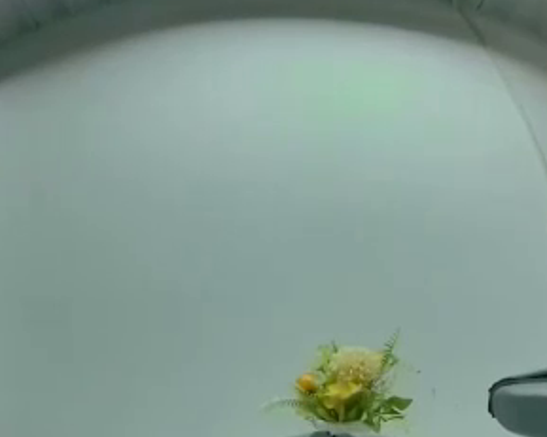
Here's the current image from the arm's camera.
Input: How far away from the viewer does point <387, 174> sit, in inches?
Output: Maybe 26.7 in.
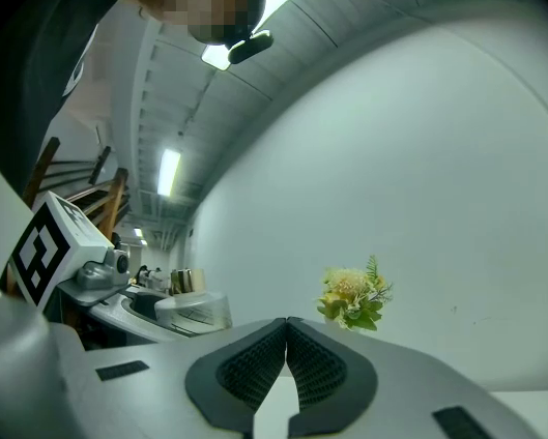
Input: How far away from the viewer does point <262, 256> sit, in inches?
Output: Maybe 32.7 in.
